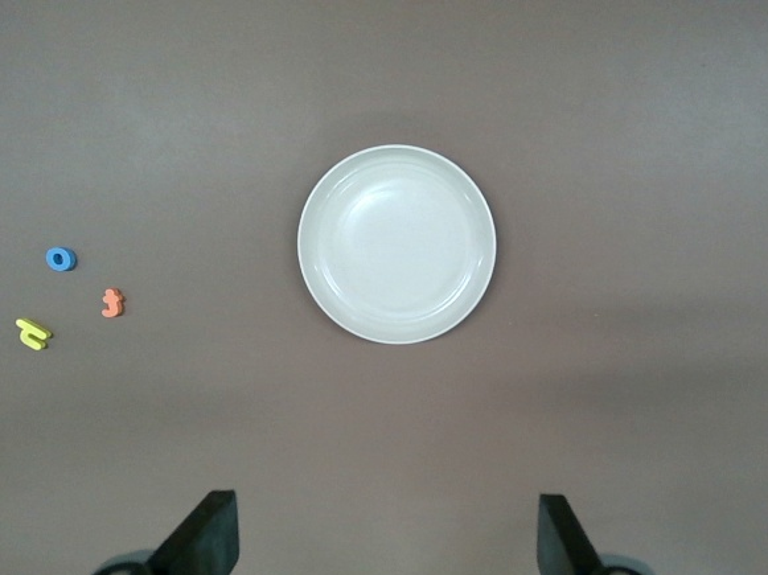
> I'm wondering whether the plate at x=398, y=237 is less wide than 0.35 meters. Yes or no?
Yes.
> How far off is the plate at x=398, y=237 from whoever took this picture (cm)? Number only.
52.8
